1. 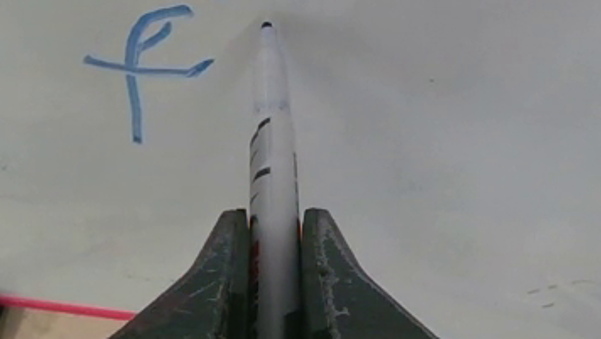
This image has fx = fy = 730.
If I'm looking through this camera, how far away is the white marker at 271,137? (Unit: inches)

Estimated at 6.1 inches.

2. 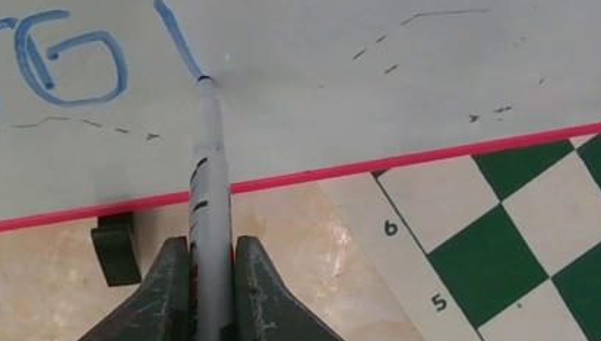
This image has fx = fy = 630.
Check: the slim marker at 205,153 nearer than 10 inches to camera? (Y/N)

Y.

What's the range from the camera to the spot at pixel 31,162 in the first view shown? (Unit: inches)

The spot at pixel 31,162 in the first view shown sits about 9.4 inches away.

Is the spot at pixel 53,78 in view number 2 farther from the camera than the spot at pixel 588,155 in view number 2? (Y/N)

N.

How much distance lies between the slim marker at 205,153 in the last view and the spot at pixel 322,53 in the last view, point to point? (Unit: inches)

Around 1.9 inches.

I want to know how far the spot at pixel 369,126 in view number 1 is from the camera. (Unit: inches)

Its depth is about 8.6 inches.

